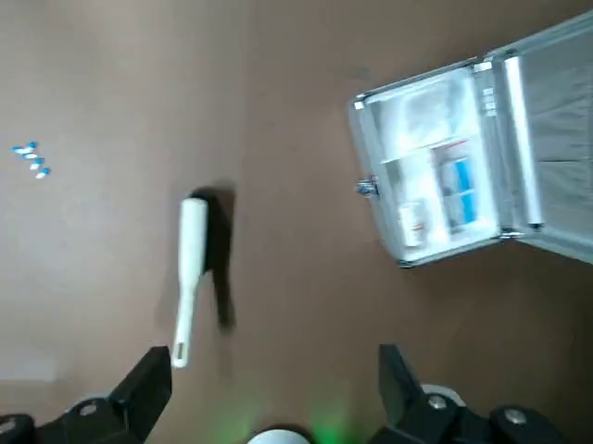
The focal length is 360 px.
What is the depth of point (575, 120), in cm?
37.6
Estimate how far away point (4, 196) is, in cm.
60.0
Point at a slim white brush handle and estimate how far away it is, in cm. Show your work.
Location: (195, 208)
Opposite edges: (185, 365), (194, 199)
Apparent size = sqrt((194 - 185)^2 + (365 - 199)^2) = 166 px
Real size: about 26.4 cm
Depth = focal length * real size / apparent size = 360 * 26.4 / 166 = 57.3 cm
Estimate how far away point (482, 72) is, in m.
0.446
